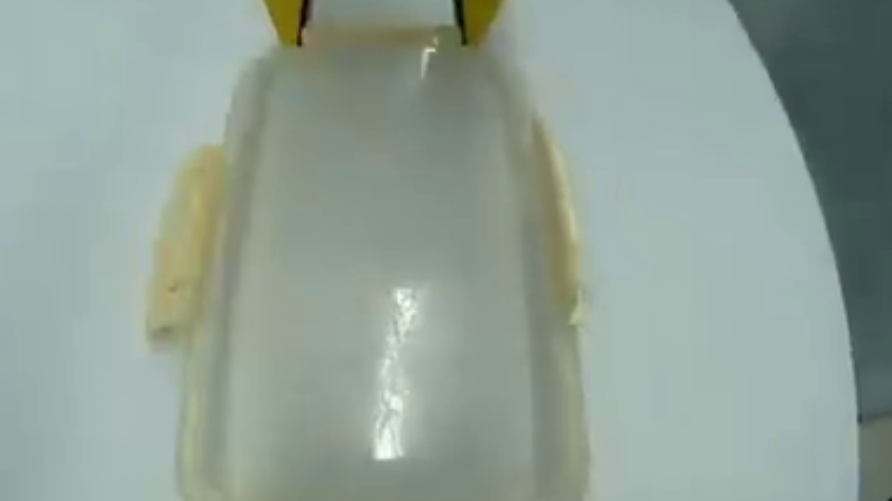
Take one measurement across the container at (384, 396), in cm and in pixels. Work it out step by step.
Real span ≈ 11.1 cm
Opposite edges: (205, 297), (570, 297)
Span in pixels = 570 − 205 = 365 px
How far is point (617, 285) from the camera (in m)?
0.15
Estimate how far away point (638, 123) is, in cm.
17.5
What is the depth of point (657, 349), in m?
0.14
